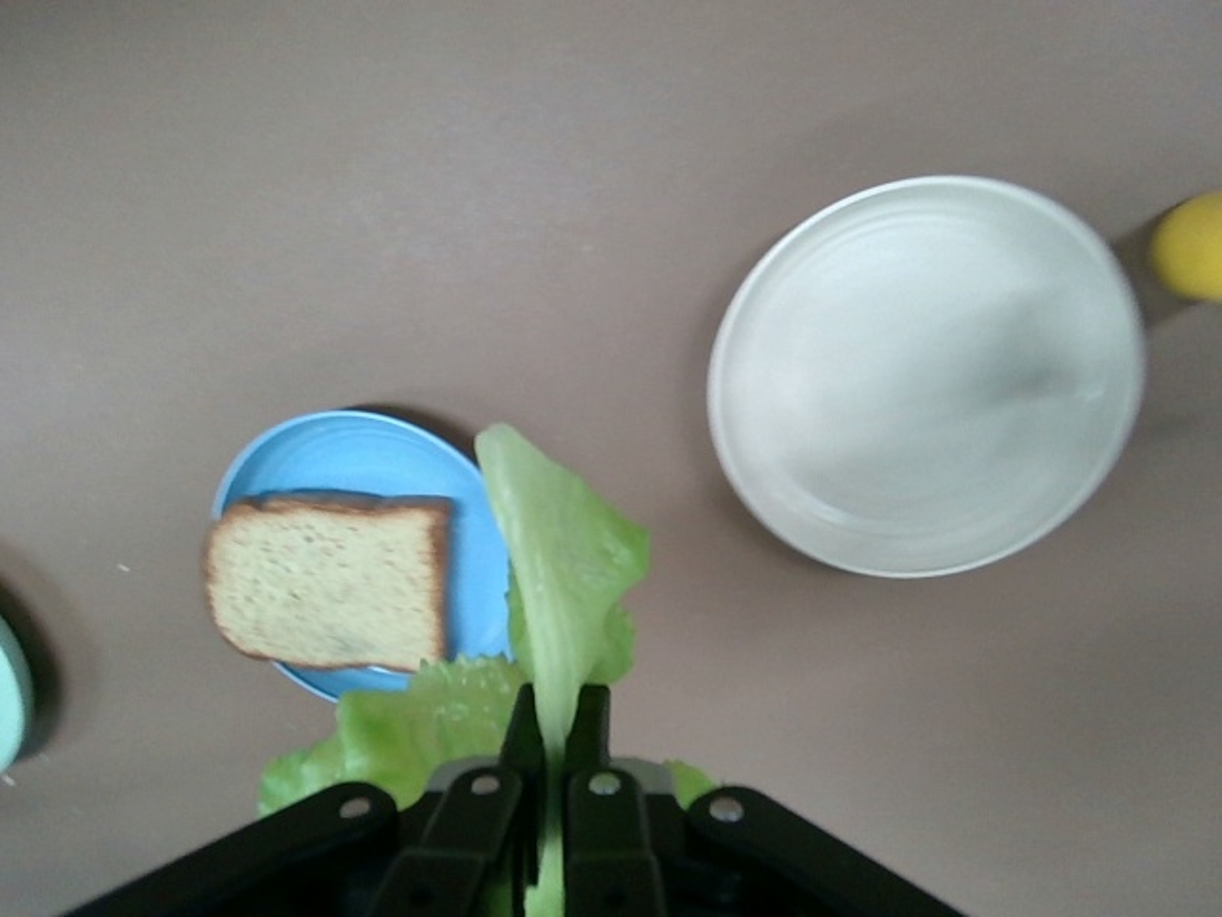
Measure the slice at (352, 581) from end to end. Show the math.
Physical span ≈ 14.0 cm
Edges: (208, 576), (444, 585)
Span in the image = sqrt((444 - 208)^2 + (585 - 576)^2) = 236 px
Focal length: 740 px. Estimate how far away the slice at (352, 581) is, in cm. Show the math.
Depth = focal length * physical span / span in the image = 740 * 14.0 / 236 = 43.9 cm
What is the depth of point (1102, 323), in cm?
34.6
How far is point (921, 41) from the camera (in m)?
0.335
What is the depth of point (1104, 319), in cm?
34.4
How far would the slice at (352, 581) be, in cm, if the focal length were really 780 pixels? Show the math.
Depth = focal length * physical span / span in the image = 780 * 14.0 / 236 = 46.3 cm
